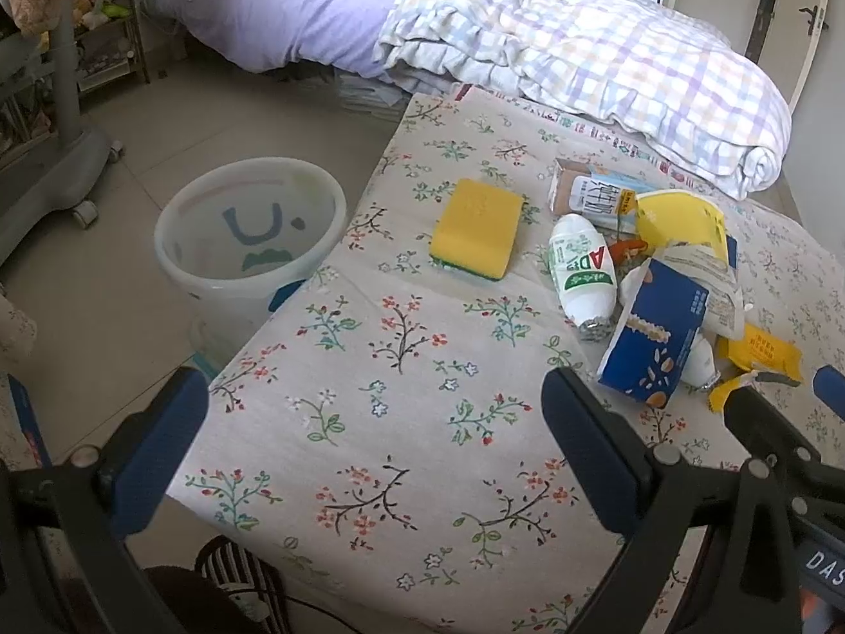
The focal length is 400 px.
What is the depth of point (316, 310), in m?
0.27
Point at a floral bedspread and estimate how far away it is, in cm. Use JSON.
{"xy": [376, 447], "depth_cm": 20.7}
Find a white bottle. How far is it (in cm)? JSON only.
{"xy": [576, 252], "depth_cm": 28.8}
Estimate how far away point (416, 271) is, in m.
0.30
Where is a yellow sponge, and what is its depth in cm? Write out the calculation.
Pixel: (473, 237)
Opposite edges: (441, 217), (513, 239)
Span in the image = √((513 − 441)² + (239 − 217)²) = 75 px
Physical span ≈ 5.7 cm
Depth = focal length × physical span ÷ span in the image = 400 × 5.7 ÷ 75 = 30.4 cm
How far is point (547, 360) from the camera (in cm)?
24.9
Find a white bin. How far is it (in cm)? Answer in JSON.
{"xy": [251, 229], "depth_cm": 46.4}
